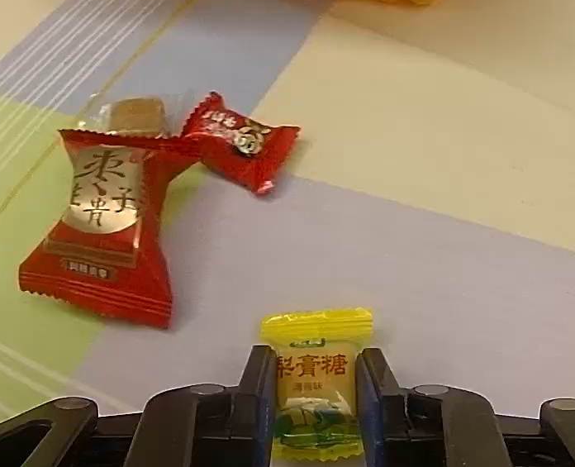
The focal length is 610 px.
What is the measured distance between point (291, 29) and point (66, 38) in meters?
0.117

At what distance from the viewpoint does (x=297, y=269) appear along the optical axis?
0.199m

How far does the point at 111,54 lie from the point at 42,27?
5.8 centimetres

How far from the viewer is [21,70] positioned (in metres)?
0.280

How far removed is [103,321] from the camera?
0.638 feet

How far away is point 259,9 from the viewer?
283mm

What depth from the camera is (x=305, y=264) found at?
0.655 feet

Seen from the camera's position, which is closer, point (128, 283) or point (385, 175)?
point (128, 283)

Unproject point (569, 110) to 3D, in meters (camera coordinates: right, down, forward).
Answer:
(0.113, -0.049, 0.227)

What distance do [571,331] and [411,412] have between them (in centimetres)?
10.2

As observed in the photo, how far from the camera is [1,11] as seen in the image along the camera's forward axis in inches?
12.49

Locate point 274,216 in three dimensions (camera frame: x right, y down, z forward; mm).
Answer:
(-4, -6, 212)

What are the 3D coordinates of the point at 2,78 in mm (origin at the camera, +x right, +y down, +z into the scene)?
(-143, -76, 279)

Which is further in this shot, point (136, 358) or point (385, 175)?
point (385, 175)

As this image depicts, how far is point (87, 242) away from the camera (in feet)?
0.600

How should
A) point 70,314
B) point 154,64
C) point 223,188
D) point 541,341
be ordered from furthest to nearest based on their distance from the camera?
point 154,64 > point 223,188 > point 70,314 > point 541,341

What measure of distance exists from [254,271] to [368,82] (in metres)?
0.098

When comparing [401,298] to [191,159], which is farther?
[191,159]

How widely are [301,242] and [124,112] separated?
0.297ft

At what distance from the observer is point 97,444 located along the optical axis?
8.6 centimetres

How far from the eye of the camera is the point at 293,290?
19.4cm

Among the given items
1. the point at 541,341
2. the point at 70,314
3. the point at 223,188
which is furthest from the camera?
the point at 223,188
